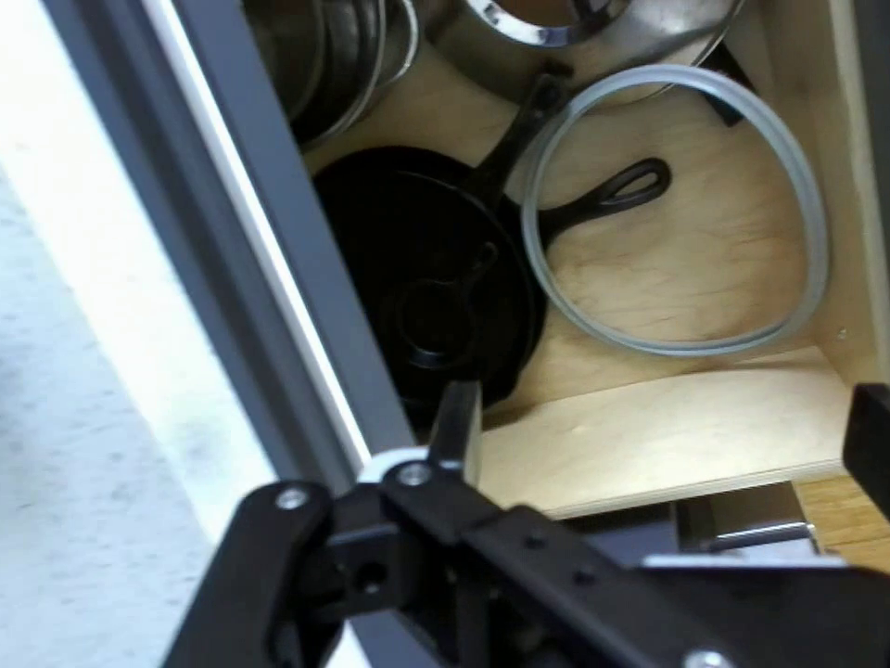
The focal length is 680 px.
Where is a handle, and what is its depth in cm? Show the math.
Location: (612, 198)
Opposite edges: (540, 233), (669, 169)
Size in the image = sqrt((669 - 540)**2 + (233 - 169)**2) = 144 px
Actual size ~ 12.9 cm
Depth = focal length * actual size / size in the image = 680 * 12.9 / 144 = 60.9 cm
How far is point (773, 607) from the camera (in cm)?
8.8
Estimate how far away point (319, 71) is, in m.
0.487
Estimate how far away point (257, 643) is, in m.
0.079
